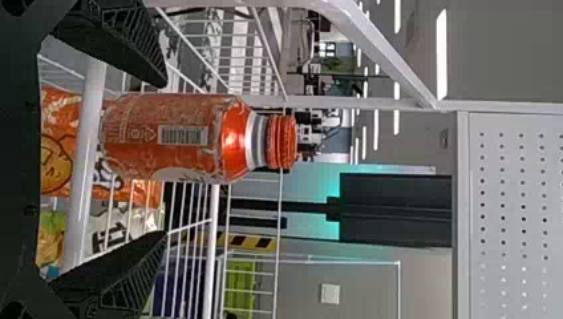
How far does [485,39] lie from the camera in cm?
298.8

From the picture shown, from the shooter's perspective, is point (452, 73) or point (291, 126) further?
point (452, 73)

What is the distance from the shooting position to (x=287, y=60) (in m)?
6.837

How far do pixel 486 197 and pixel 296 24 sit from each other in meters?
7.782

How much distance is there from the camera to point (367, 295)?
1.910 m

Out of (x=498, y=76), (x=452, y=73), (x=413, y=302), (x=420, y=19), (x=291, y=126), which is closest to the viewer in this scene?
(x=291, y=126)

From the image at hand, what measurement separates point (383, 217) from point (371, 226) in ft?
0.231

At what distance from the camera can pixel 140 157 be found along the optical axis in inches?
7.48

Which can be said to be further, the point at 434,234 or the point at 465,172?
the point at 434,234

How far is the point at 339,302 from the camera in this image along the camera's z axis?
193.3 cm

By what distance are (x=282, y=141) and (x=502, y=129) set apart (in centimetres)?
36.3

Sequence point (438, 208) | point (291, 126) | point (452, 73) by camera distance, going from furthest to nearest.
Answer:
1. point (452, 73)
2. point (438, 208)
3. point (291, 126)

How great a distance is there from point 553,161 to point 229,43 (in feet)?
10.308

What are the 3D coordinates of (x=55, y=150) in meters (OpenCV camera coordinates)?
(-0.312, -0.010, 0.392)

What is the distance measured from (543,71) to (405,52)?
357.7cm

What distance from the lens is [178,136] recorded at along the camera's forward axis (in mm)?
181

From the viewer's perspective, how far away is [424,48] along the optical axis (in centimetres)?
463.2

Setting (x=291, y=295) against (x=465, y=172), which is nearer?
(x=465, y=172)

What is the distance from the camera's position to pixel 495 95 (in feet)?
8.995

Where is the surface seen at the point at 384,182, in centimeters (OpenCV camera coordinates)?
(46.5, 11.1, 130.1)

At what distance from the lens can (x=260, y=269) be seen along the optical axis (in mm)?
1891

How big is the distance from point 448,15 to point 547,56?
202.2 centimetres

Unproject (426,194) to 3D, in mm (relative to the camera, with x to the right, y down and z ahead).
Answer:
(640, 160, 1262)
